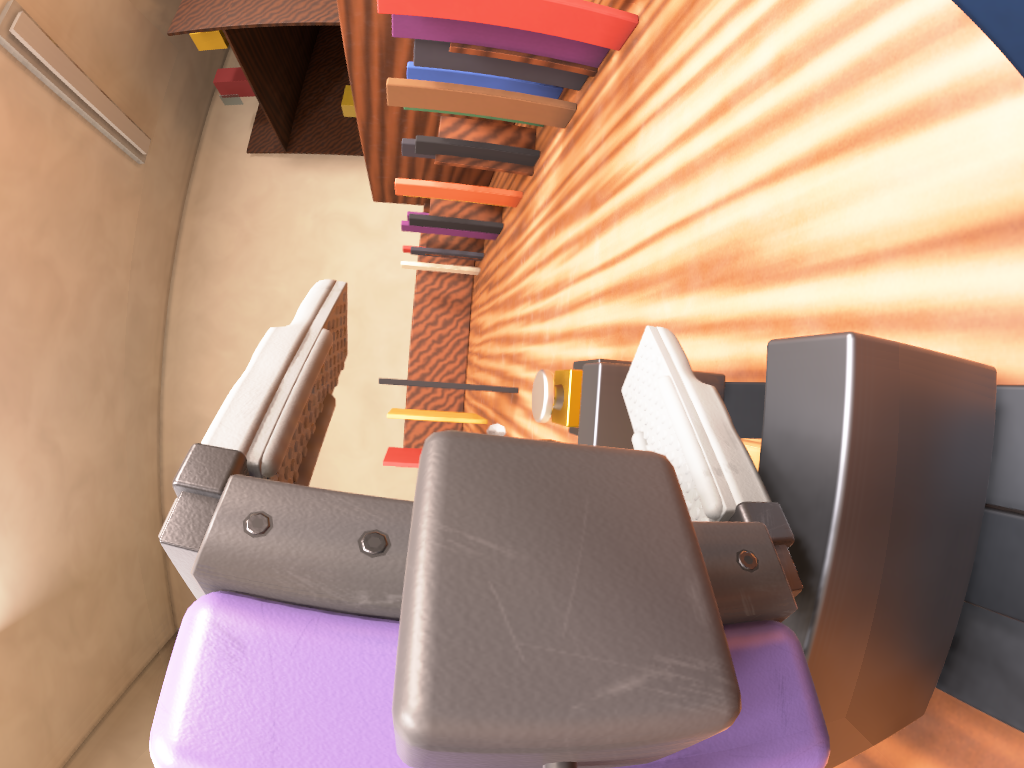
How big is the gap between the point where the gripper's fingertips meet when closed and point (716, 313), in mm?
252

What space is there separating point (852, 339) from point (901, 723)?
14.1 cm

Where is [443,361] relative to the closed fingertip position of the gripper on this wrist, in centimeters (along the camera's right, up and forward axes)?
(-28.3, 8.0, 190.5)

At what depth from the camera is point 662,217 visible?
0.438 m

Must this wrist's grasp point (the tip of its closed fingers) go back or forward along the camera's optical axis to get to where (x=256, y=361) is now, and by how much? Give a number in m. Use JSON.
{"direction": "back", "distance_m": 0.052}

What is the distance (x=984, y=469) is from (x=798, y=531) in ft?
0.278

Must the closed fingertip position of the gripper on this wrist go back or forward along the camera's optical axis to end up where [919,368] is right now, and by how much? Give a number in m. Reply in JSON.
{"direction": "back", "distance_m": 0.061}

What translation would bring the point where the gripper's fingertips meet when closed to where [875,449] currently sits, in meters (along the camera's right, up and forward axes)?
(0.090, -0.030, -0.065)

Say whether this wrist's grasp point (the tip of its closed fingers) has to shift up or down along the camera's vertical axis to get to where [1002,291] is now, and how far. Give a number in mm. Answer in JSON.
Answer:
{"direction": "up", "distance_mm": 23}

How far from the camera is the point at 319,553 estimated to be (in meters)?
0.062

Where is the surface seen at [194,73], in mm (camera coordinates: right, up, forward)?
(-2452, 2398, 2722)

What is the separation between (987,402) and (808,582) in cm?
9.3

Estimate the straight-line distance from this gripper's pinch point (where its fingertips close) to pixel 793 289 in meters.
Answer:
0.210

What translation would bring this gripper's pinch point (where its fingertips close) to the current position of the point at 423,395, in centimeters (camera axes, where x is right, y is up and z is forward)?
(-36.6, -6.3, 189.0)

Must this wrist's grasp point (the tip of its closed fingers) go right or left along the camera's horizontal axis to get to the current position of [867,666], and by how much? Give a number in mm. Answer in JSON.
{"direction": "right", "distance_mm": 104}

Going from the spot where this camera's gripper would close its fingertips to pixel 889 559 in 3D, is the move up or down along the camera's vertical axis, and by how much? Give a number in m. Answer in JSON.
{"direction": "down", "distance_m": 0.060}

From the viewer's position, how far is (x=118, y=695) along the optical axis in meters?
2.082

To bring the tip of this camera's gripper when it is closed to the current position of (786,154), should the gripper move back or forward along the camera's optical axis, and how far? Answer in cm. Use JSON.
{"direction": "forward", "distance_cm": 10.4}

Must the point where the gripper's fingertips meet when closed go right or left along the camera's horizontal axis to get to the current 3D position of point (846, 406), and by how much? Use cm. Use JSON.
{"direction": "right", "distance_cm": 7.9}

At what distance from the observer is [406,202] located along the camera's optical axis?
2032 millimetres
